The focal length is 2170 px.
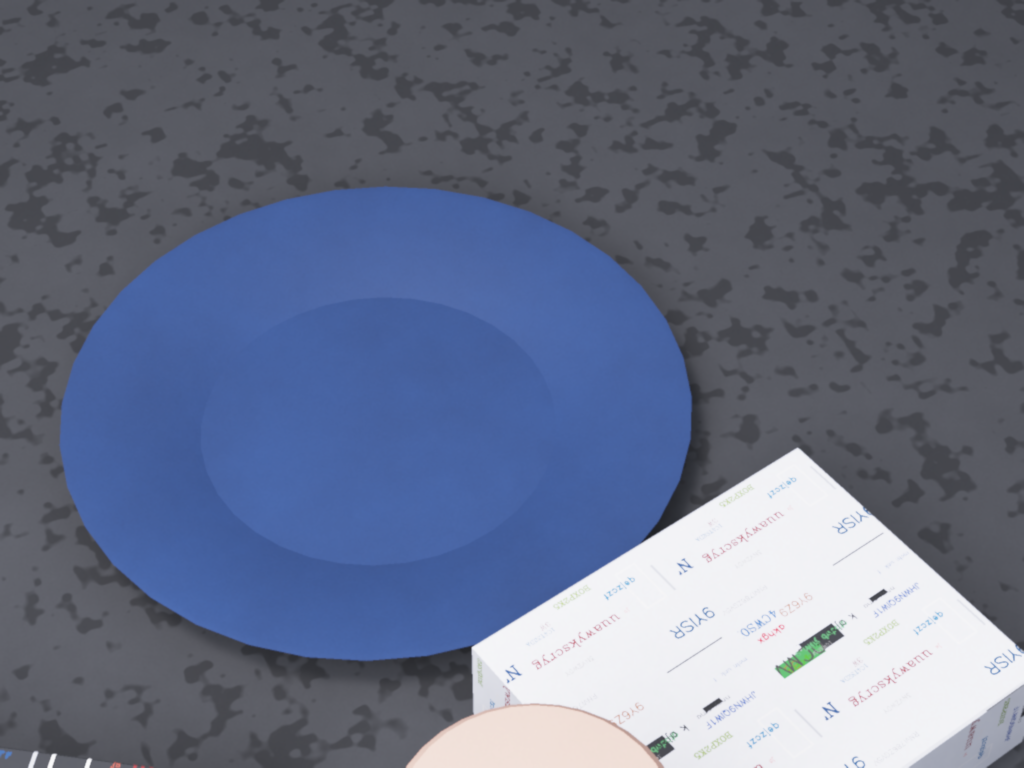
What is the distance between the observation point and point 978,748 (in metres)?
0.614

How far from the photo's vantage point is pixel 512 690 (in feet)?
1.979

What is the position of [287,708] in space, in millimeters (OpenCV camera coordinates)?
(-67, 96, 644)

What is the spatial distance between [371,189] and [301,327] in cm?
6.2

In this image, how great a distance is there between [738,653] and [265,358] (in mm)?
209

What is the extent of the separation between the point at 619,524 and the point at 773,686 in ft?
0.292

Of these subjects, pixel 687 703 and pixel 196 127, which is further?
pixel 196 127

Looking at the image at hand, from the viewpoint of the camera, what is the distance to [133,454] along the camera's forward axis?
0.695 meters

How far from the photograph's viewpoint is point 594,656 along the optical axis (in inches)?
24.03

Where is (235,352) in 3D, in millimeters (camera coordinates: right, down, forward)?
(-93, -11, 735)

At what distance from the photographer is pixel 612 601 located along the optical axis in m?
0.623

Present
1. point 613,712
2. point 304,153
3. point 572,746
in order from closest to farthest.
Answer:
point 572,746
point 613,712
point 304,153

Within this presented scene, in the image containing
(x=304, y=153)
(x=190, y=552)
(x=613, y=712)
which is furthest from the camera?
(x=304, y=153)

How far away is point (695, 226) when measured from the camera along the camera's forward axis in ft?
2.565

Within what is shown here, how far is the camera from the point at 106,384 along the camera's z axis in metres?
0.712

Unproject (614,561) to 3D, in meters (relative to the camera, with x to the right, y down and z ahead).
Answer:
(0.030, 0.052, 0.633)

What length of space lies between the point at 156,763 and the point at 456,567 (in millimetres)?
108

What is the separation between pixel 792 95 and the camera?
0.830 meters

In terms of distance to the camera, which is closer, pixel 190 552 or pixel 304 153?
pixel 190 552

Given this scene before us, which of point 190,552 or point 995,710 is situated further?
point 190,552

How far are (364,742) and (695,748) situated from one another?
104mm

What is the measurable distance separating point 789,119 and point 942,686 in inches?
11.23

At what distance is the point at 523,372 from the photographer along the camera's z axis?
72.9 centimetres
